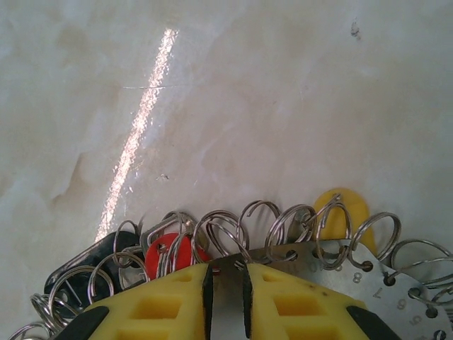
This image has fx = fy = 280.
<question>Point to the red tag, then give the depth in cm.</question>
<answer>(185, 249), 10.9 cm</answer>
